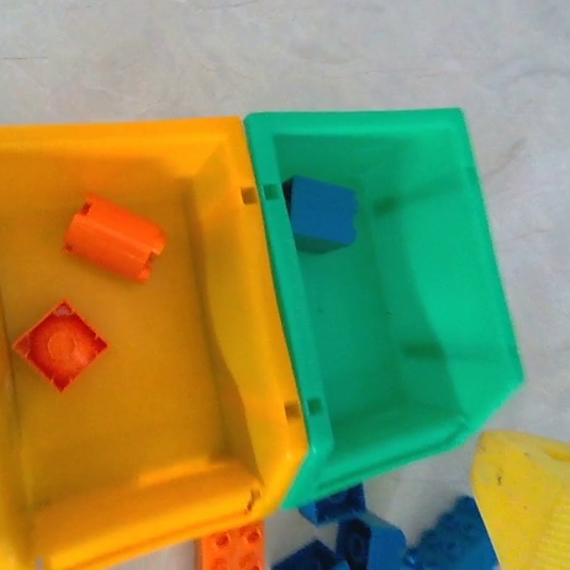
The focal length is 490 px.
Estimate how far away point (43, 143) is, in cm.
17.6
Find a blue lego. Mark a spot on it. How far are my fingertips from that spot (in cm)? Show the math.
Where the fingertips would meet: pixel (229, 458), depth: about 9.3 cm
Blue lego: pixel (321, 206), depth: about 25.9 cm
Ahead = object depth - fingertip depth = 25.9 - 9.3 = 16.6 cm
Right of the fingertips: about 5.1 cm
Down from the fingertips: about -7.2 cm
Straight-line distance = sqrt(ahead^2 + right^2 + down^2) = sqrt(16.6^2 + 5.1^2 + (-7.2)^2) = 18.8 cm
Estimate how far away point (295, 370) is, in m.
0.195
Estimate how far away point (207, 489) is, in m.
0.219
